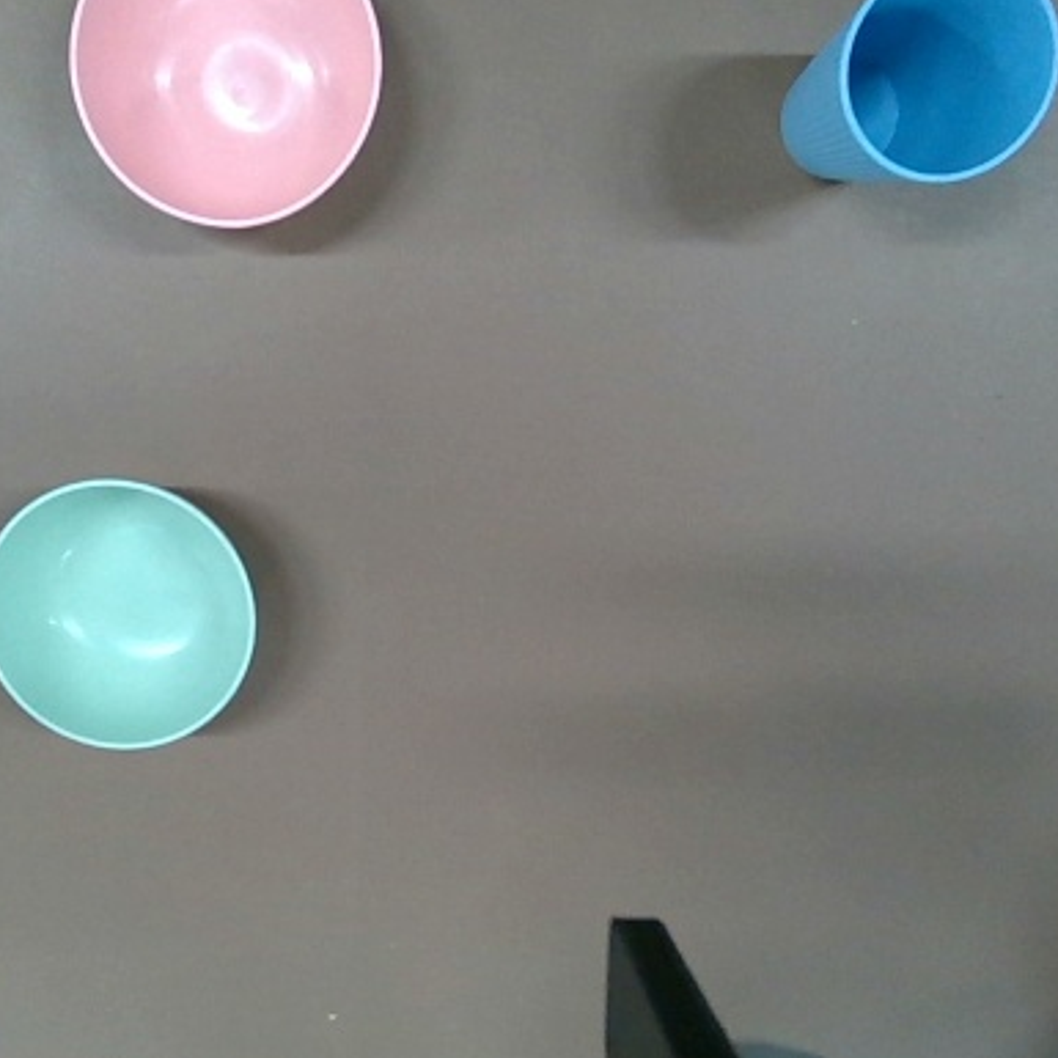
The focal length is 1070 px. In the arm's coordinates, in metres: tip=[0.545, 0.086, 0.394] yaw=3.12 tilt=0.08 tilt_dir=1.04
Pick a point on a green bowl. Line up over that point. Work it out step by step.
Green bowl: pixel (114, 597)
Where the gripper would land: (377, 525)
Offset right in the picture: about -0.140 m
Offset up in the picture: about -0.037 m
Picture right, in the arm's axes = (cos(yaw), sin(yaw)) = (cos(3.12), sin(3.12)) = (-1.000, 0.022)
Picture up, in the arm's axes = (-sin(yaw), cos(yaw)) = (-0.022, -1.000)
Move = offset right * picture right + offset up * picture up = -0.140 * (-1.000, 0.022) + (-0.037) * (-0.022, -1.000) = (0.141, 0.034) m
New position = tip + move = (0.545, 0.086) + (0.141, 0.034) = (0.686, 0.120) m
Distance to move = sqrt(0.141^2 + 0.034^2) = 0.145 m
Lined up before the move (within 0.02 m)? 0.145 >= 0.02, so no
